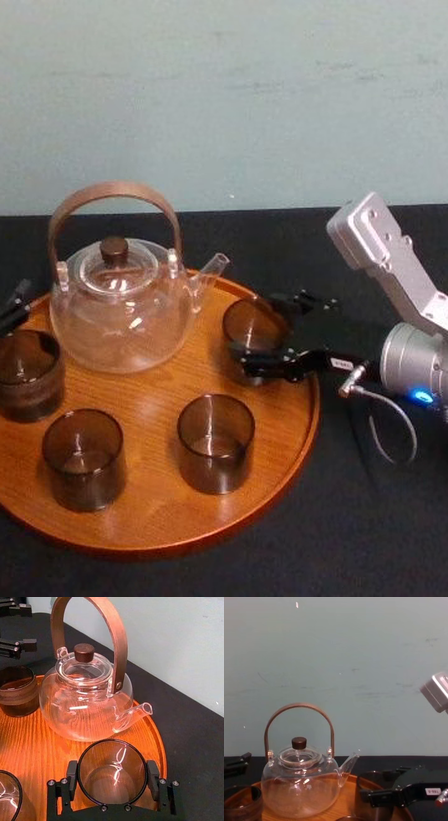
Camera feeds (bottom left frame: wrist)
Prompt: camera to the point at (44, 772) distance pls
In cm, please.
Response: 23.5

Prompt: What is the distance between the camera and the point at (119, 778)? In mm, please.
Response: 201

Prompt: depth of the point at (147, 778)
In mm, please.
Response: 170

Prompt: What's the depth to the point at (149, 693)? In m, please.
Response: 0.382

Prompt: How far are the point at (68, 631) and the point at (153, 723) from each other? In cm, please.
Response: 47.9

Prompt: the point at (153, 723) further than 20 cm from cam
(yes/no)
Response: yes

